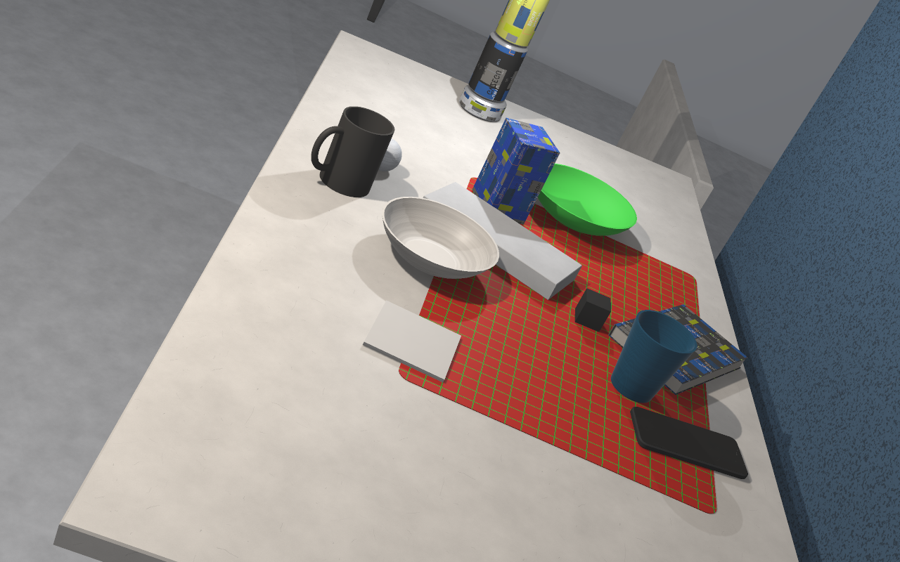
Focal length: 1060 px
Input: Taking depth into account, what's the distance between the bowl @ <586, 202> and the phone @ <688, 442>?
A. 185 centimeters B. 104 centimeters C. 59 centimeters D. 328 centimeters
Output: C.
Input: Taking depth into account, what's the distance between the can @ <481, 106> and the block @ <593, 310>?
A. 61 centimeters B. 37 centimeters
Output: A.
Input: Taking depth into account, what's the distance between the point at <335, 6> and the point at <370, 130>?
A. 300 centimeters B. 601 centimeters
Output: A.
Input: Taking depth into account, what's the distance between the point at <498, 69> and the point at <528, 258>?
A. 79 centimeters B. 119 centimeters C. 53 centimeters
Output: C.
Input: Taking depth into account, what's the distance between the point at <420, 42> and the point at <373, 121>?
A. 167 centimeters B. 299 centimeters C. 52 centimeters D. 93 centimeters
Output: B.
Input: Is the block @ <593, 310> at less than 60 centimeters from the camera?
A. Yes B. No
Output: B.
